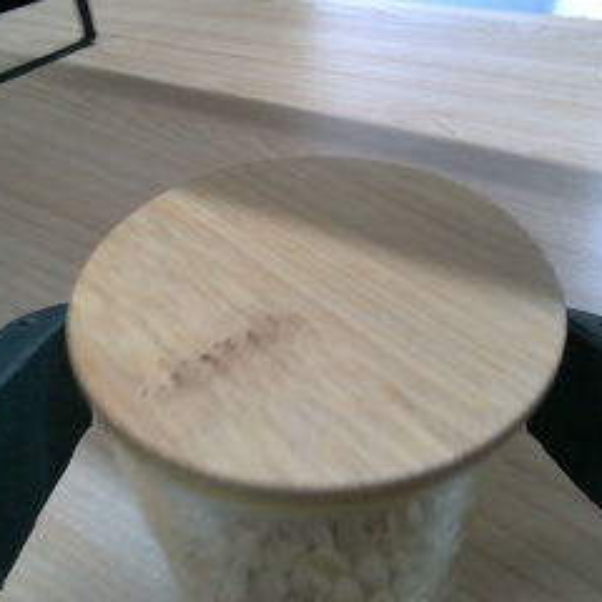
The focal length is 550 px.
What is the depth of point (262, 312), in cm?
7.3
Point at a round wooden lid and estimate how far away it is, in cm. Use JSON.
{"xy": [317, 317], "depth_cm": 7.2}
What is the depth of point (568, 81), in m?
0.315
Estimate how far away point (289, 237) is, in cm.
8.5
